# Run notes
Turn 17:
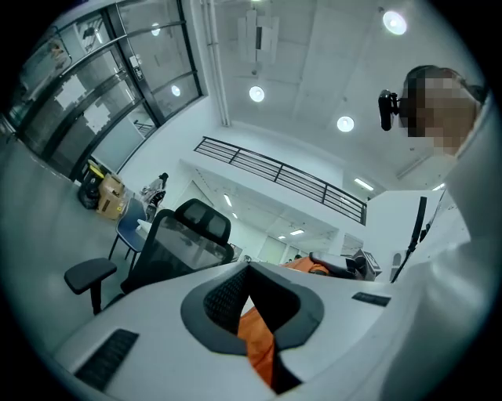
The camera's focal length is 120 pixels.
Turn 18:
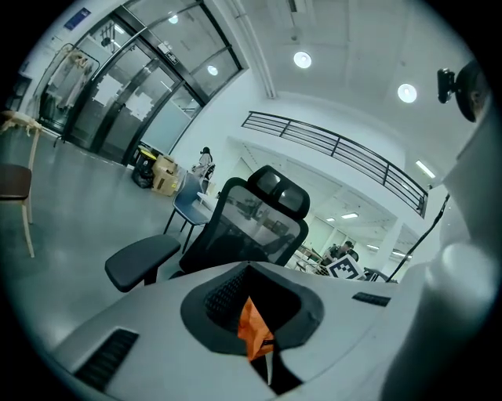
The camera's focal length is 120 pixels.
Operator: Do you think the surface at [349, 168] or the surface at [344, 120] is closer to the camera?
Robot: surface at [349, 168]
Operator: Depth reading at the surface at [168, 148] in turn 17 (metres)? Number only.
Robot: 3.02
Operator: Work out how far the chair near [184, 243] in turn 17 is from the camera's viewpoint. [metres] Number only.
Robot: 0.61
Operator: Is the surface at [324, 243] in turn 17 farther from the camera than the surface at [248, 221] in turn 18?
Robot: yes
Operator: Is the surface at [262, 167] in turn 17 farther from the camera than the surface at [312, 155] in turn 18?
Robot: yes
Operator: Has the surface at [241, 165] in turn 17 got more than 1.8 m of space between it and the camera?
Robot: yes
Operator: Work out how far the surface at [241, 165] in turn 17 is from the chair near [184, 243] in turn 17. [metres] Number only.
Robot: 3.33
